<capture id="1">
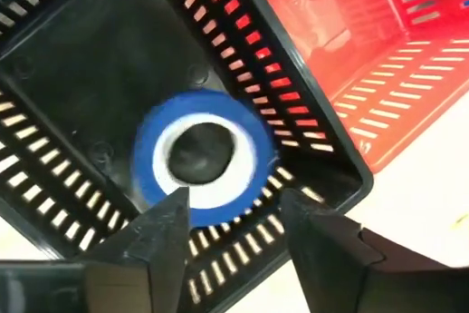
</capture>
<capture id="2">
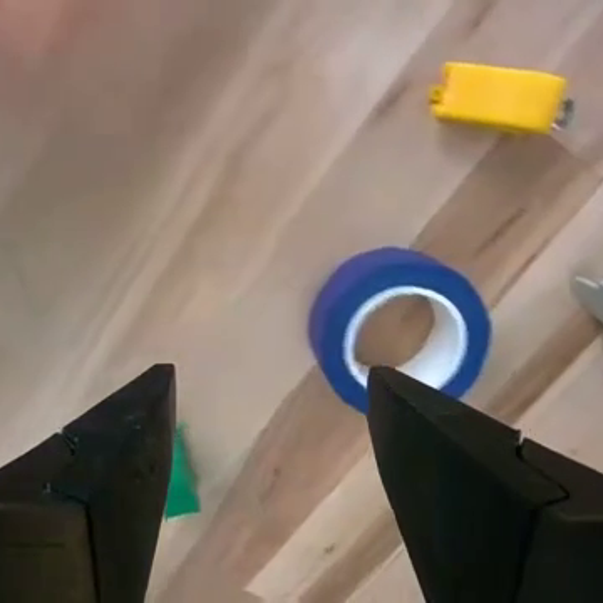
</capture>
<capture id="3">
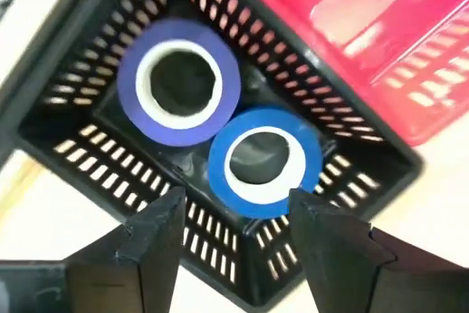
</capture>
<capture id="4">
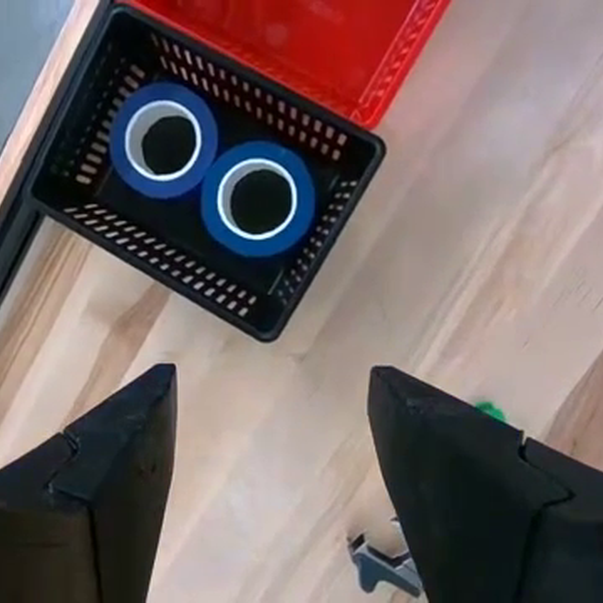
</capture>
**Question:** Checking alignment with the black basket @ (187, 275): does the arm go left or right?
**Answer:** Left.

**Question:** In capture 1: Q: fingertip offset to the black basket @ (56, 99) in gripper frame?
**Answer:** 8.4 cm to the left, then 3.3 cm up, then 4.4 cm forward.

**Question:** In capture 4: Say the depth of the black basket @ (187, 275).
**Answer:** 29.2 cm.

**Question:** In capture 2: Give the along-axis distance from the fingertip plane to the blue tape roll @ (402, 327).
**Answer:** 10.7 cm.

